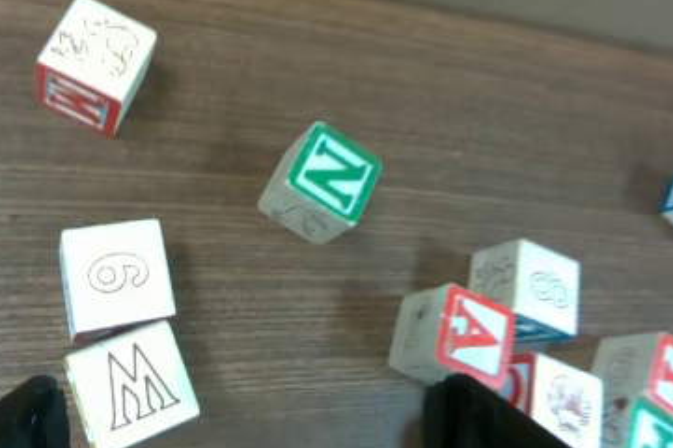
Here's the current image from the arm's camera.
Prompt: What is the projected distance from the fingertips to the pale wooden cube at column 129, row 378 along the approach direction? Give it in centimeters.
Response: 6.2 cm

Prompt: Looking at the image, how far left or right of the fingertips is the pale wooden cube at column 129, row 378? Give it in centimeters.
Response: left: 3.6 cm

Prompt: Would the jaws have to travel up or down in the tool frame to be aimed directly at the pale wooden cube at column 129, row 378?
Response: down

